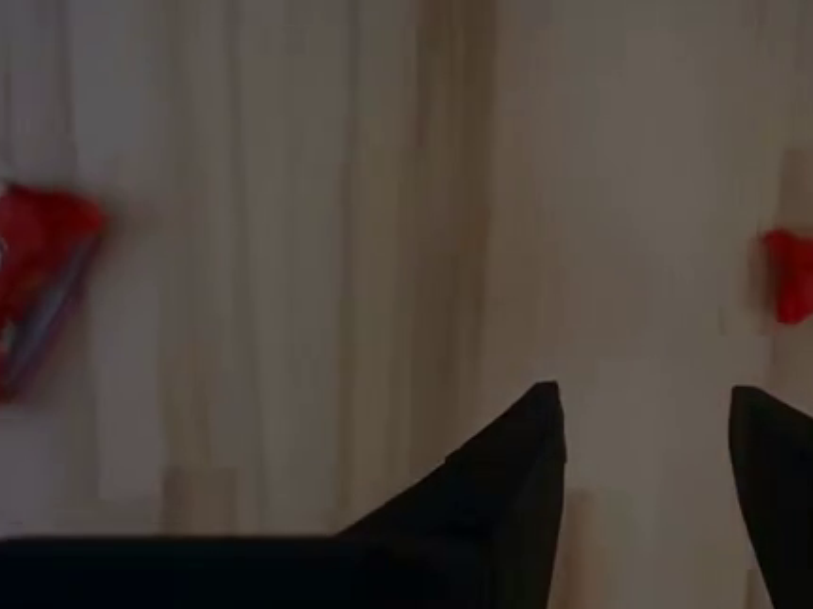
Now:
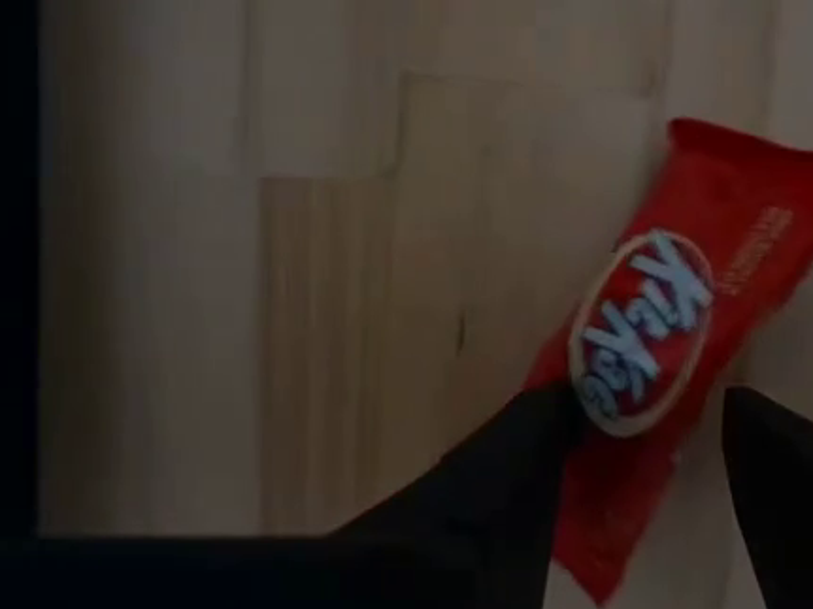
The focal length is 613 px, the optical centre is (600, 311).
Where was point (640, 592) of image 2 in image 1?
[45, 437]
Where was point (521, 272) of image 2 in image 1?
out of view
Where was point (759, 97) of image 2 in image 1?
[70, 176]
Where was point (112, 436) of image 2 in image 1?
out of view
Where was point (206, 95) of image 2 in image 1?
out of view
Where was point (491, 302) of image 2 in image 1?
out of view
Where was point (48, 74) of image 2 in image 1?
out of view
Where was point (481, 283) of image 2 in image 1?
out of view
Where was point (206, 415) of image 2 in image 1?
out of view
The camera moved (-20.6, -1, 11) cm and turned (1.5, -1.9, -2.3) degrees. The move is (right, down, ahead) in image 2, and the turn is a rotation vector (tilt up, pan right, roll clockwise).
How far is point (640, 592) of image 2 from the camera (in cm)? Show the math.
In image 1: (45, 437)
Lens distortion: small
With the camera's turn undone = (45, 437) rotated by (-1.5, 1.9, 2.3) degrees = (73, 428)
Disparity in x = 73 - 640 = -567 px
Pixels from centre = 73 - 600 = -527 px
Depth = (focal length * move right - pixels from centre * move ahead) / disparity = (613 * (-20.6) - (-527) * 11) / (-567) = (-12627.8 - (-5797)) / (-567) = -6830.8 / (-567) = 12.0 cm
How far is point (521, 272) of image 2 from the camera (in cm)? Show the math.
In image 1: out of view, so can't triangulate
Estimated depth ≈ 11.1 cm
